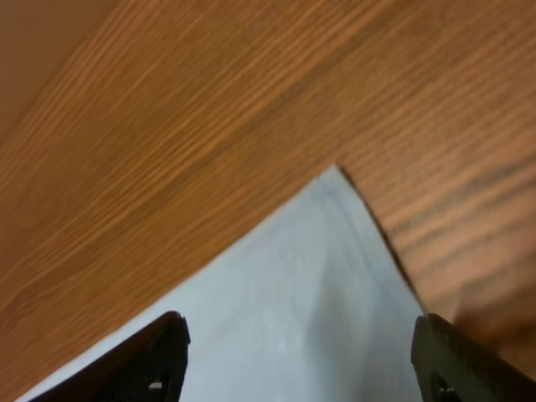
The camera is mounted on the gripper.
(1) how far the grey garment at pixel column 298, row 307 from gripper fingers
Give it in mm. Roughly is fine.
Solution: 63 mm away.
